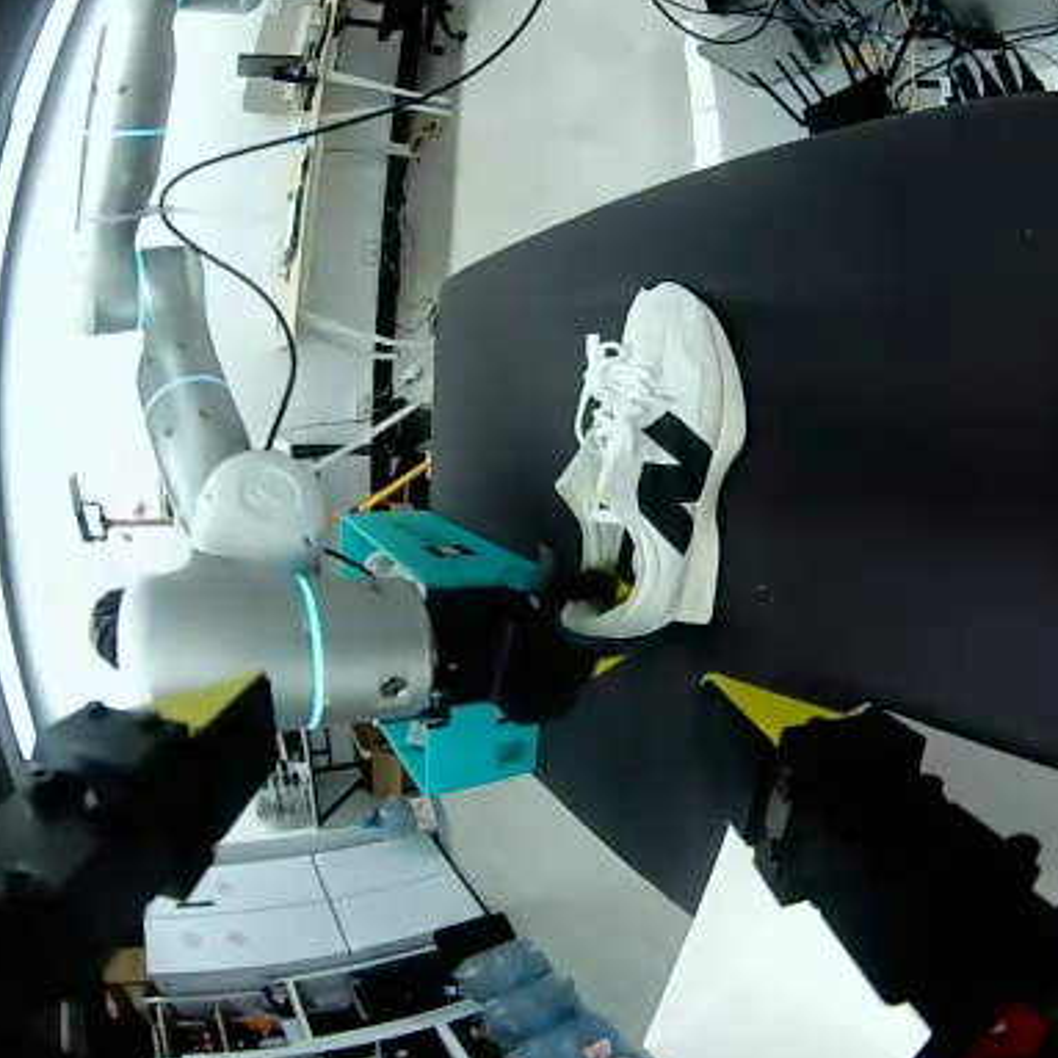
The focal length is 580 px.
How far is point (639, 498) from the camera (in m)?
0.418
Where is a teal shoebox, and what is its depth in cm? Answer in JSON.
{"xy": [473, 749], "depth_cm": 65.8}
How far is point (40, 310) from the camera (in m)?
2.520
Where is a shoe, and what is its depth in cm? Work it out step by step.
Position in the image: (664, 404)
Opposite edges: (578, 450), (725, 477)
Size in pixels = √((725 − 578)² + (477 − 450)²) = 149 px
Actual size ≈ 11.8 cm
Depth = focal length × actual size ÷ size in pixels = 580 × 11.8 ÷ 149 = 45.9 cm
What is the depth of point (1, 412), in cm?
249.1
